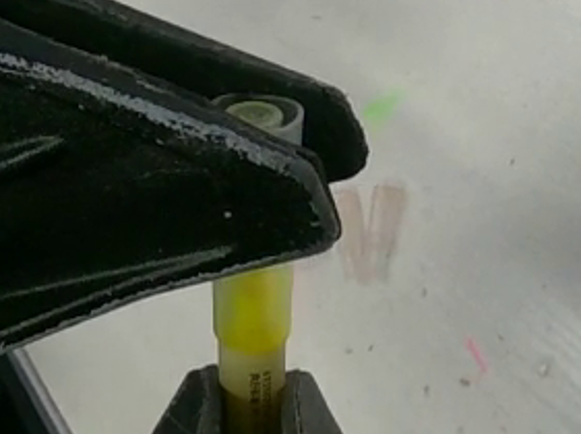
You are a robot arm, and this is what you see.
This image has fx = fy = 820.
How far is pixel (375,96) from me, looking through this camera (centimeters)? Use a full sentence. Pixel (375,96) has a depth from the camera of 30.5 centimeters.
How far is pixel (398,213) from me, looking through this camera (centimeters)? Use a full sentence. Pixel (398,213) has a depth from the camera of 29.4 centimeters.
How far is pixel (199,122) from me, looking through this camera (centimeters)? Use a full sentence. Pixel (199,122) has a depth from the camera of 10.0 centimeters.
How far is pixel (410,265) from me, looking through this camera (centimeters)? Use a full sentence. Pixel (410,265) has a depth from the camera of 28.8 centimeters.
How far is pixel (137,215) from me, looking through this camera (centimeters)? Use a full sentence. Pixel (137,215) has a depth from the camera of 10.7 centimeters.
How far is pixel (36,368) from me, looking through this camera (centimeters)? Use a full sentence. Pixel (36,368) has a depth from the camera of 46.7 centimeters.
